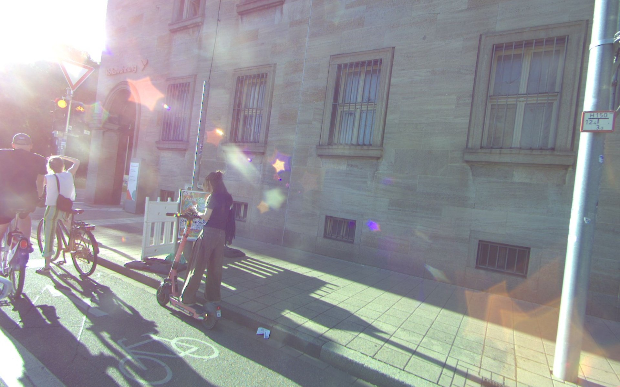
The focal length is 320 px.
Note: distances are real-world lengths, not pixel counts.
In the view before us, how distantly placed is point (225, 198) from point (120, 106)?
12904 mm

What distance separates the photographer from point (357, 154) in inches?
288

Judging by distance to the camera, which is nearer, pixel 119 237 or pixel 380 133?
pixel 380 133

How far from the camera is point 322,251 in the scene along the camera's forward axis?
25.4 feet

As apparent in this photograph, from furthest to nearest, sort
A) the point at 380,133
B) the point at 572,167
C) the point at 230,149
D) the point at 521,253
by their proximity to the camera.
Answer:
the point at 230,149 > the point at 380,133 > the point at 521,253 > the point at 572,167

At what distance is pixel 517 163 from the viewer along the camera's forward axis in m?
5.75

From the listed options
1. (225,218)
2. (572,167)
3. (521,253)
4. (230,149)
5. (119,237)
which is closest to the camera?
(225,218)

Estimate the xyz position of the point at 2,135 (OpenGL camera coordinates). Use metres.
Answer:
(-31.85, 6.65, -32.80)

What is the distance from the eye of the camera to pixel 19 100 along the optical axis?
32168mm

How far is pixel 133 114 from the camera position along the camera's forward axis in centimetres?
1475

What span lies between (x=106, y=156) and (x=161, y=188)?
15.3 ft

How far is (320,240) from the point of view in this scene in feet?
25.6

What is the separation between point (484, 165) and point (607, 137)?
3026 mm

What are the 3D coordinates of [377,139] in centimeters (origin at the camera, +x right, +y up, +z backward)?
(150, 136, -716)

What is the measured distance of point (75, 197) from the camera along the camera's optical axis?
16.0ft

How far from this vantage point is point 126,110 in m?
14.5

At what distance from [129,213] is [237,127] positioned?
535 centimetres

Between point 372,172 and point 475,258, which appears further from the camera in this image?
point 372,172

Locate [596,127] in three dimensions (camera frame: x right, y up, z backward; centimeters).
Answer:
(274, 69, -306)

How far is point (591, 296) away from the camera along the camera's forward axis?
3154mm

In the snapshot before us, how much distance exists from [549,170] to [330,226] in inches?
179

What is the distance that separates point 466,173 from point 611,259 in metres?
2.50
